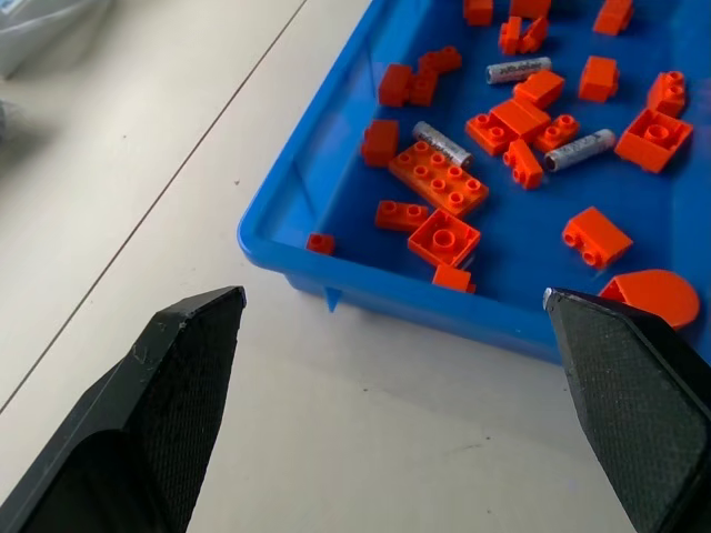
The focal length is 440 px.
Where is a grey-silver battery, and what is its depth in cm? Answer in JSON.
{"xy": [423, 132], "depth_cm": 28.1}
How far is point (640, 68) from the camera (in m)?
0.313
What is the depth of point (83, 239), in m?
0.269
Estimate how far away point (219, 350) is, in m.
0.084
